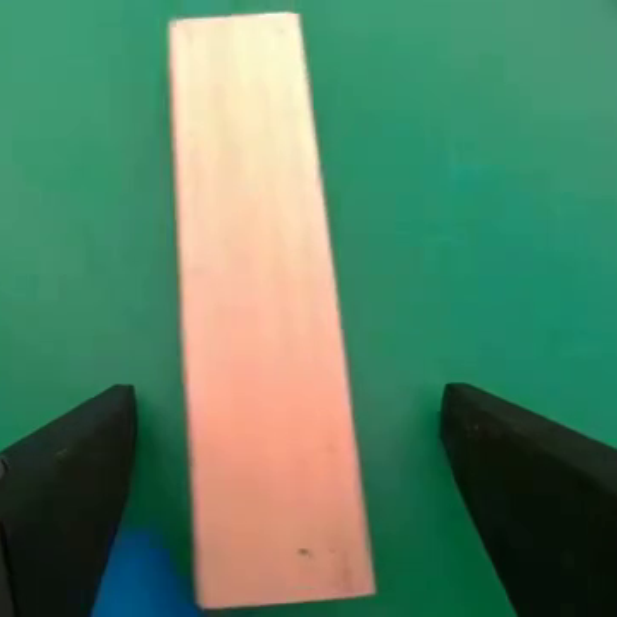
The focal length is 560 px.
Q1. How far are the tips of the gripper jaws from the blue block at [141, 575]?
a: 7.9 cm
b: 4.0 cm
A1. b

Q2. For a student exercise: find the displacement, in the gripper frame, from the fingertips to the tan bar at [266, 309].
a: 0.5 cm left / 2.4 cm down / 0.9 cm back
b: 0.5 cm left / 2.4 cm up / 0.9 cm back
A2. b

